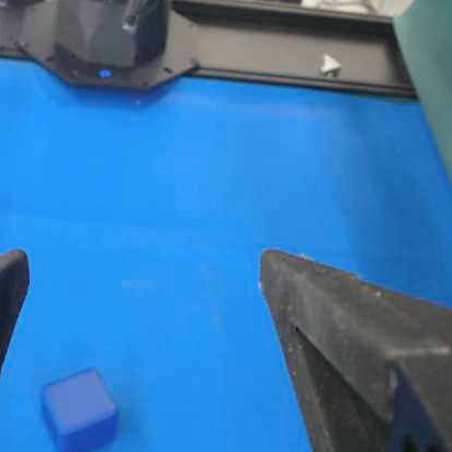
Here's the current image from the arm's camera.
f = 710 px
the block near (78, 409) est. width - 45 mm
